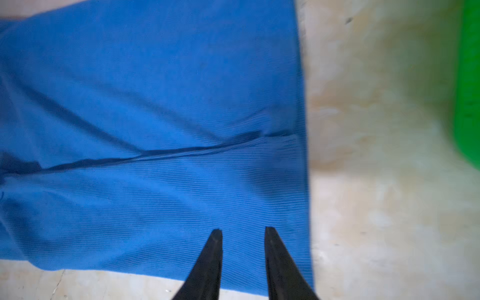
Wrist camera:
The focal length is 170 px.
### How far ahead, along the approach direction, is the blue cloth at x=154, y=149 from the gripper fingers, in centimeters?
The remaining forward travel before the fingers are even with the blue cloth at x=154, y=149 is 8.3 centimeters.

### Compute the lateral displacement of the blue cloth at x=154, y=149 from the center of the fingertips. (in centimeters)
Taken left-right from the claw, the blue cloth at x=154, y=149 is located 8.3 centimeters to the left.

